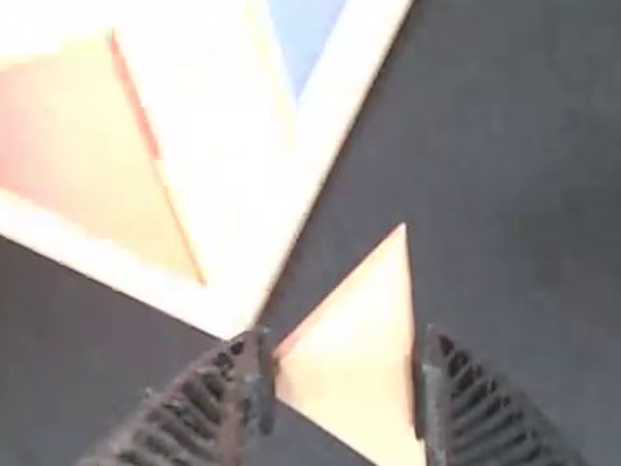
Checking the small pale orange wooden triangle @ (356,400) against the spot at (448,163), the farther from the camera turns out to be the spot at (448,163).
